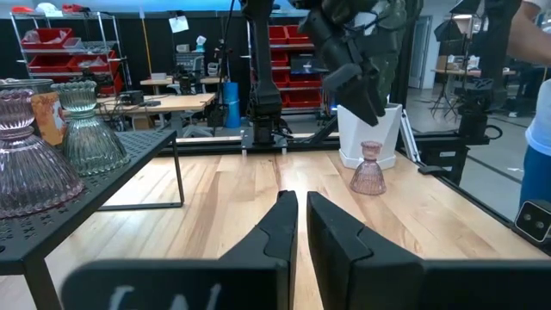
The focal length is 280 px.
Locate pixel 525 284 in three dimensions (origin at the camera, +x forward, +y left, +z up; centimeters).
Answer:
(3.5, -3.1, -1.6)

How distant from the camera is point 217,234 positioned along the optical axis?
1.367 ft

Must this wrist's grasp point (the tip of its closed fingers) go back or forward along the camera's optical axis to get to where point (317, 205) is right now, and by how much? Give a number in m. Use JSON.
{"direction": "back", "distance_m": 0.019}

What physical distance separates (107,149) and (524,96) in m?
4.779

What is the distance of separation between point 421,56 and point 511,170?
2211 millimetres

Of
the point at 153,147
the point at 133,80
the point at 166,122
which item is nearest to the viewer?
the point at 153,147

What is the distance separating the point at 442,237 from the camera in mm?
395

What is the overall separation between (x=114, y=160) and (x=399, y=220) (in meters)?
0.406

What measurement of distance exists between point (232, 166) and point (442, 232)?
1.496 feet

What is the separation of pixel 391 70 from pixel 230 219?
0.447 metres

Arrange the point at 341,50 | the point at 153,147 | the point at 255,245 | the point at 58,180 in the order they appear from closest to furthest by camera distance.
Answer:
the point at 255,245
the point at 58,180
the point at 153,147
the point at 341,50

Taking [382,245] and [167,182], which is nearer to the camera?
[382,245]

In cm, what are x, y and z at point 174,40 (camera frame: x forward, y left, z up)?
(376.9, 140.7, 160.0)

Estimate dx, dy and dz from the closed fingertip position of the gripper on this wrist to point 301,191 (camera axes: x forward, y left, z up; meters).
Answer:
(0.434, -0.036, -0.047)

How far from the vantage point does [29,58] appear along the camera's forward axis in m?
2.667

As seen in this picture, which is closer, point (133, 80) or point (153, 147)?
point (153, 147)

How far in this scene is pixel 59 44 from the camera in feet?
8.984

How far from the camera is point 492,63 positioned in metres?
0.690

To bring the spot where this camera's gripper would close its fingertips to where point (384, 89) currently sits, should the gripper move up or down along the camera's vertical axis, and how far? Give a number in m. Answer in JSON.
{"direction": "up", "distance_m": 0.167}

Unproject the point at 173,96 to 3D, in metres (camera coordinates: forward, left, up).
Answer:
(2.501, 0.938, 0.547)

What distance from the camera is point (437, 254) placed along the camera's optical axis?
1.188 ft

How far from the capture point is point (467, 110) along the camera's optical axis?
31.28 inches

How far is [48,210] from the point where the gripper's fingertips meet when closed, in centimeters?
22.2

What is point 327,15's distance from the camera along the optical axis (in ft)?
1.414

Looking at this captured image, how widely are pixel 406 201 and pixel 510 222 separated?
0.147 metres

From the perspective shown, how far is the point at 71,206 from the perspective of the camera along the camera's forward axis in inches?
8.85

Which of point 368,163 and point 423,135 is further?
point 423,135
